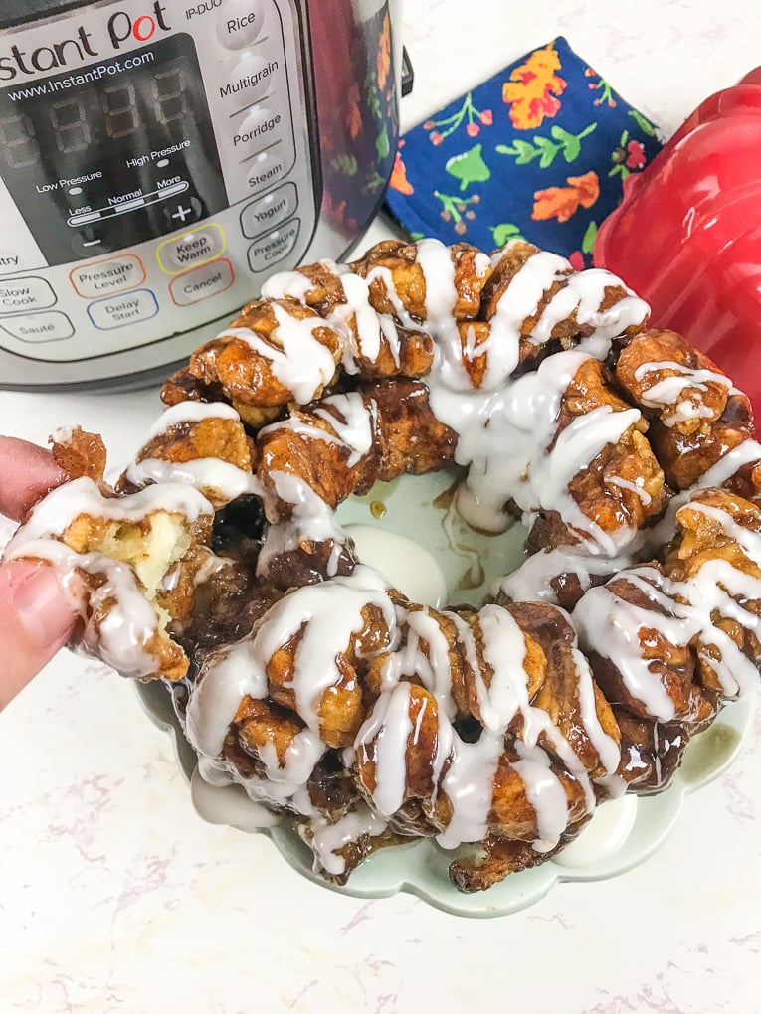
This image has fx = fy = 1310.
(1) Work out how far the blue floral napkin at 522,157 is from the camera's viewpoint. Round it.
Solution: 55cm
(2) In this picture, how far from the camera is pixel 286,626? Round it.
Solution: 38cm
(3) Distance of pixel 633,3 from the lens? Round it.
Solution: 62cm
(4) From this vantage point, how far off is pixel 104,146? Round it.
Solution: 37cm
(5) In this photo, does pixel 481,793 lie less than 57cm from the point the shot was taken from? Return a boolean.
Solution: true
